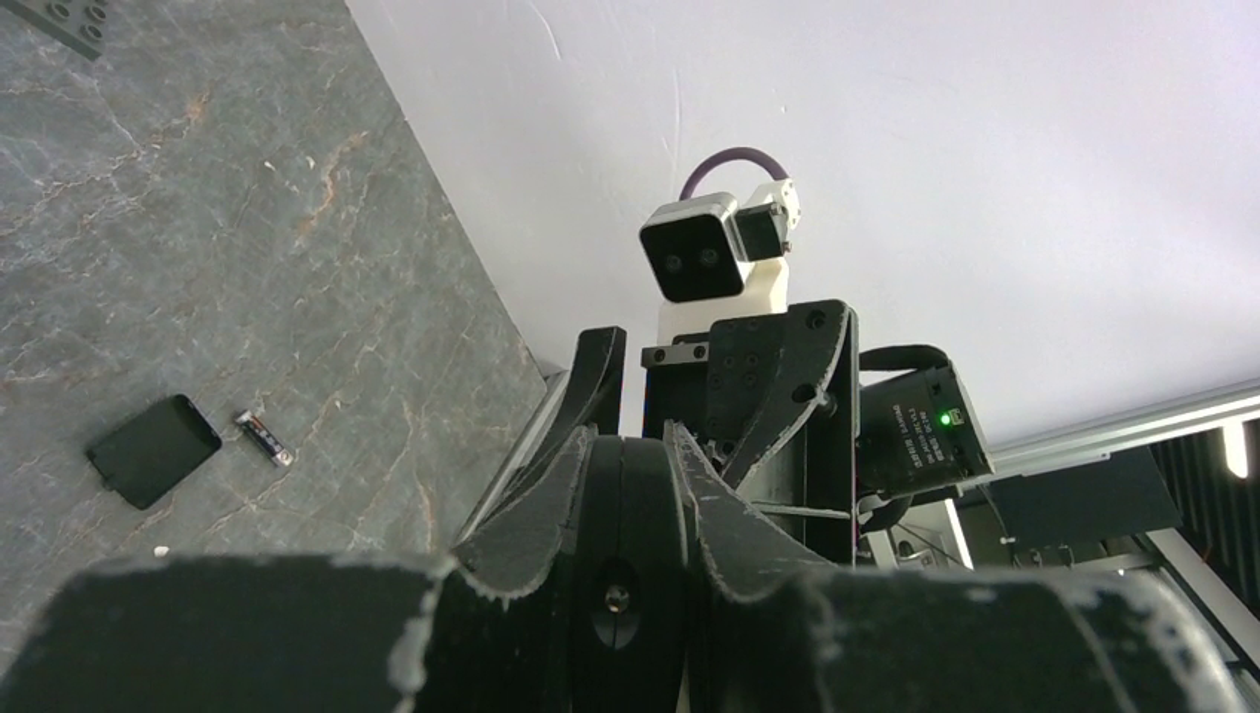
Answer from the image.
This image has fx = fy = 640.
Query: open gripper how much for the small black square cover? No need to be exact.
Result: approx. 0.04 meters
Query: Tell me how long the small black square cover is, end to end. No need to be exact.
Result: approx. 0.06 meters
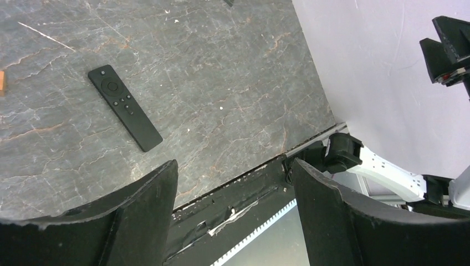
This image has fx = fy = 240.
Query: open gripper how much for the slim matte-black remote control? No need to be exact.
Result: approx. 0.04 meters
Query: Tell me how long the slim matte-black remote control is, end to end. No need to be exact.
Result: approx. 0.15 meters
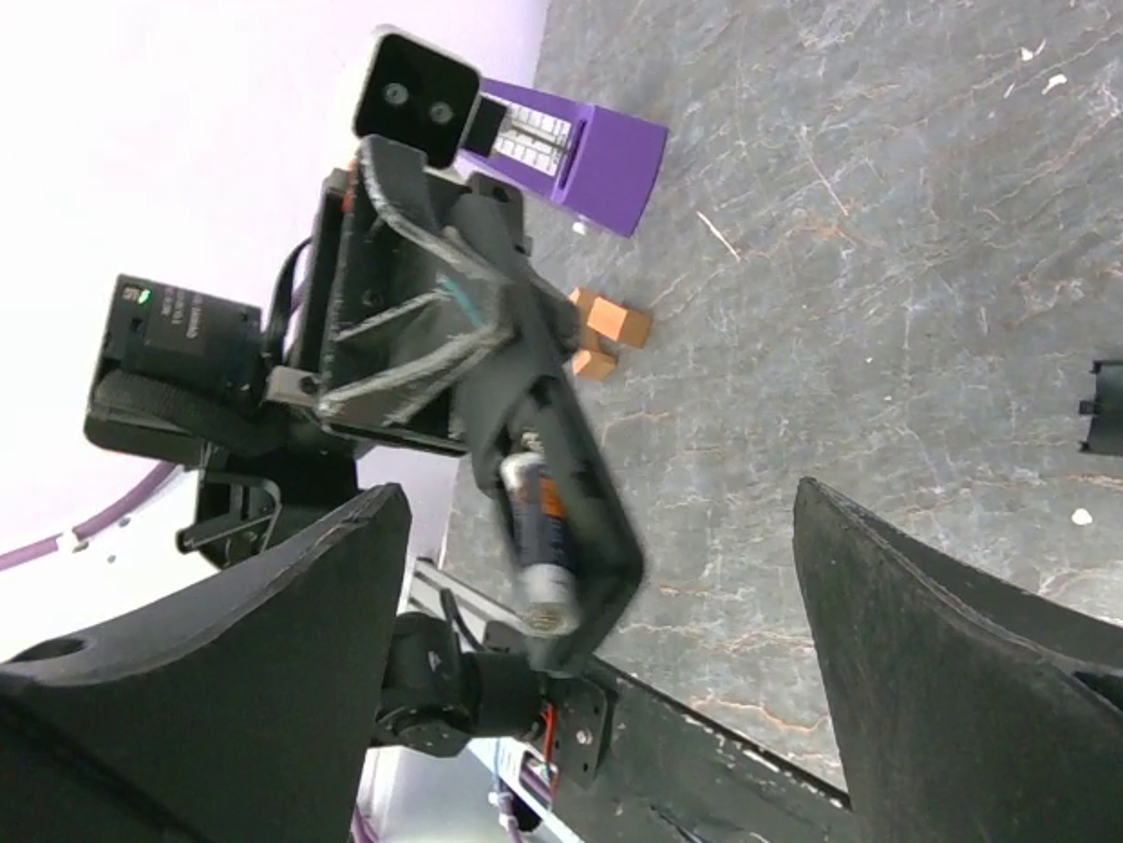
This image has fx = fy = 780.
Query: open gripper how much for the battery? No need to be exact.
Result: approx. 0.01 meters
